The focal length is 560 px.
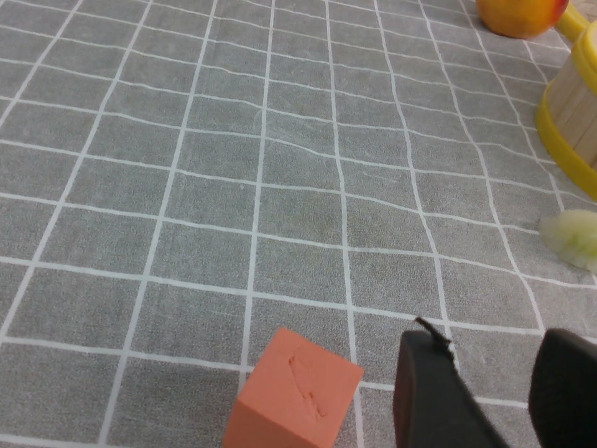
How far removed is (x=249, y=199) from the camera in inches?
11.62

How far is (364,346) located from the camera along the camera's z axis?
0.807 feet

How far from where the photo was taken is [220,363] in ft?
0.727

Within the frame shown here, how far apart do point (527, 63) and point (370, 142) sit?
0.765 ft

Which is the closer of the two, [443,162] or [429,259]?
[429,259]

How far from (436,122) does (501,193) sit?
73 mm

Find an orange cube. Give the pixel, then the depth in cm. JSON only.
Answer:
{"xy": [295, 391], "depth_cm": 18.3}

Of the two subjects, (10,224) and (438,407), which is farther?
(10,224)

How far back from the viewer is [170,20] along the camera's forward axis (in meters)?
0.414

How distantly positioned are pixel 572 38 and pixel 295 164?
39.7 cm

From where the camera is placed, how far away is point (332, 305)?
0.258m

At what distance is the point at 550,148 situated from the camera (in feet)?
1.331

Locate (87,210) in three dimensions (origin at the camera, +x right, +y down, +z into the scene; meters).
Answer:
(-0.100, -0.006, 0.262)

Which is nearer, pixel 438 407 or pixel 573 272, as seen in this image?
pixel 438 407

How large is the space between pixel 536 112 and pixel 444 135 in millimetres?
101

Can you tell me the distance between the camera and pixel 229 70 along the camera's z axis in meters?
0.383

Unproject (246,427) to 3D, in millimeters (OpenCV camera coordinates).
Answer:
(-17, 66, 182)

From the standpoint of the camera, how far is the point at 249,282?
256 mm
